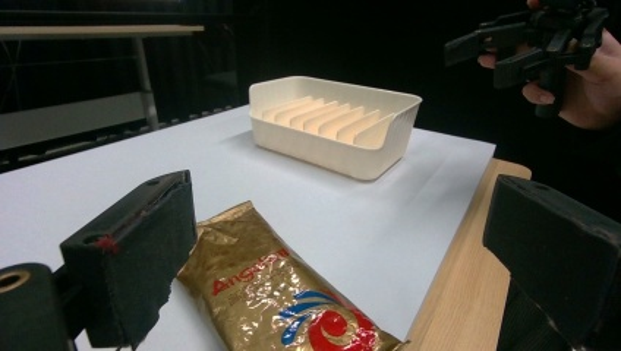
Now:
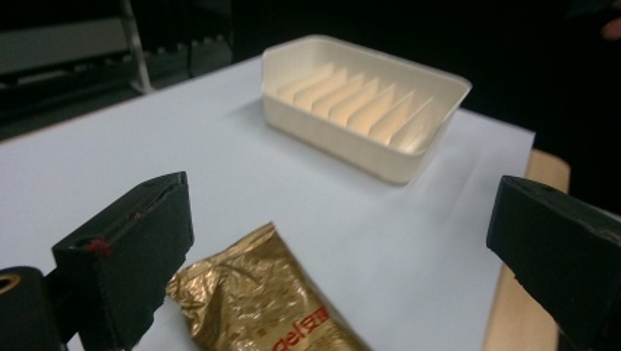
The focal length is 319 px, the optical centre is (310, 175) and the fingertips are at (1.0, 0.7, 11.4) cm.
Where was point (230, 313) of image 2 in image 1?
[208, 255]
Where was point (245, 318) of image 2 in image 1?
[219, 257]
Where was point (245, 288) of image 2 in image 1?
[222, 240]
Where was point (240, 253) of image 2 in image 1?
[222, 220]
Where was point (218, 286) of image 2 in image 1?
[200, 239]
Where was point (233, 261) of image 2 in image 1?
[215, 224]
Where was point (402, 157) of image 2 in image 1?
[364, 152]
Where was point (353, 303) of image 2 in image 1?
[317, 258]
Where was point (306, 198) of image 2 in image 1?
[284, 192]
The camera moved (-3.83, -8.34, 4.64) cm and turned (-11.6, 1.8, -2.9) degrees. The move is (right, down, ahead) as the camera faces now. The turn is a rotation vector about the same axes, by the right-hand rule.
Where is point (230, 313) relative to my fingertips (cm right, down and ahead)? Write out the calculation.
Same point in image 1: (208, 255)
Lens distortion: small
With the camera's turn undone = (208, 255) rotated by (11.6, -1.8, 2.9) degrees = (198, 184)
Parallax in y = 184 - 313 = -129 px
Pixels from centre = 184 - 175 = 9 px
Depth = (focal length × move down - pixels from centre × move ahead) / parallax = (319 × (-8.34) - 9 × 4.64) / (-129) = (-2660.46 - 41.76) / (-129) = -2702.22 / (-129) = 20.9 cm
Right of the camera = (x - centre x) × depth / focal length = (230 - 310) × 20.9 / 319 = -5.2 cm
Down from the camera = (y - centre y) × depth / focal length = (313 - 175) × 20.9 / 319 = 9.0 cm
From the fingertips = (right, down, depth) - fingertips = (-5.2, 9.0, 20.9) - (1.0, 0.7, 11.4) = (-6.2, 8.3, 9.5) cm
Would closing now pinch that exact spot? no
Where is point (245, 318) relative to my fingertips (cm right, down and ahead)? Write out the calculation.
Same point in image 1: (219, 257)
Lens distortion: small
With the camera's turn undone = (219, 257) rotated by (11.6, -1.8, 2.9) degrees = (209, 186)
Parallax in y = 186 - 318 = -132 px
Pixels from centre = 186 - 175 = 11 px
Depth = (focal length × move down - pixels from centre × move ahead) / parallax = (319 × (-8.34) - 11 × 4.64) / (-132) = (-2660.46 - 51.04) / (-132) = -2711.5 / (-132) = 20.5 cm
Right of the camera = (x - centre x) × depth / focal length = (245 - 310) × 20.5 / 319 = -4.2 cm
Down from the camera = (y - centre y) × depth / focal length = (318 - 175) × 20.5 / 319 = 9.2 cm
From the fingertips = (right, down, depth) - fingertips = (-4.2, 9.2, 20.5) - (1.0, 0.7, 11.4) = (-5.2, 8.5, 9.1) cm
Would closing now pinch that exact spot? no
